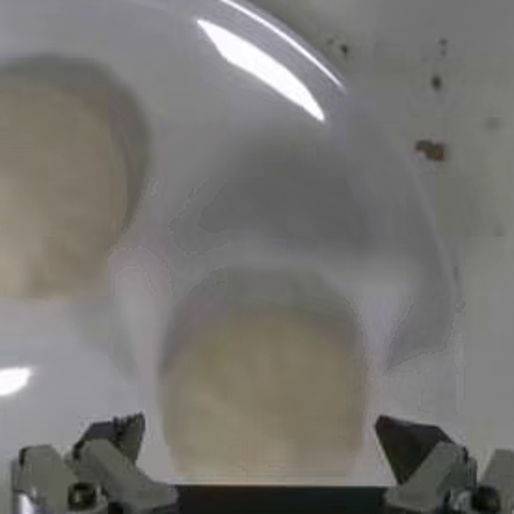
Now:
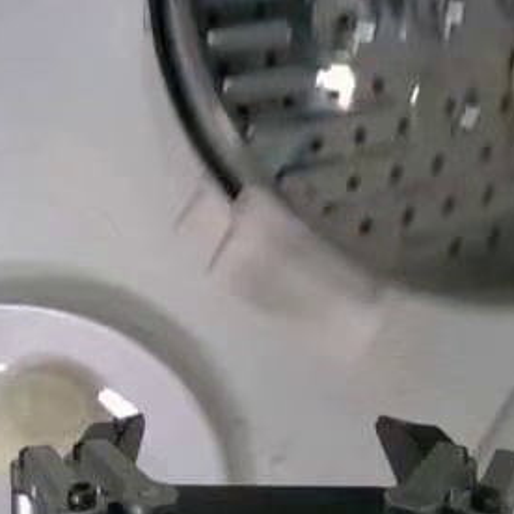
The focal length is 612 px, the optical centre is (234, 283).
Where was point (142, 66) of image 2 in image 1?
out of view
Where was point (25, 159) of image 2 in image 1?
out of view
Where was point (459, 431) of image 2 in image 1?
out of view
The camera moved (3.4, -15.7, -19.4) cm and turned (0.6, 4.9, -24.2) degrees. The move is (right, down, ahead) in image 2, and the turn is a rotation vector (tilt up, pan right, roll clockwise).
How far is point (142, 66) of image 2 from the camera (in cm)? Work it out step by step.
In image 1: out of view, so can't triangulate
Depth by eye: about 41.9 cm
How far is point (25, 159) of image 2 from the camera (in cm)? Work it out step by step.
In image 1: out of view, so can't triangulate
Depth by eye: about 41.0 cm
